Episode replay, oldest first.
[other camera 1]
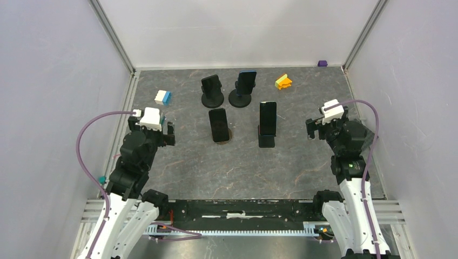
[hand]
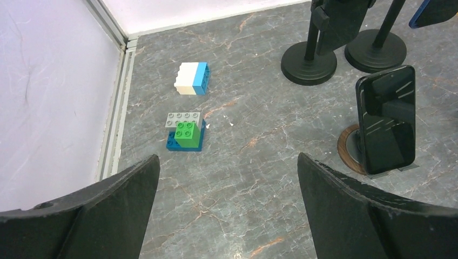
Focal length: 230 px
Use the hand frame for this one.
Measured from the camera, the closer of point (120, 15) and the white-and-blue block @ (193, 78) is the white-and-blue block @ (193, 78).
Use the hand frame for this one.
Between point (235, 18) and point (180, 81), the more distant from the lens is point (235, 18).
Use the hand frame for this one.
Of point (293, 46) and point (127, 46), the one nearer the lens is point (293, 46).
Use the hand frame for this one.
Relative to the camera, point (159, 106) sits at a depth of 50.6 cm.
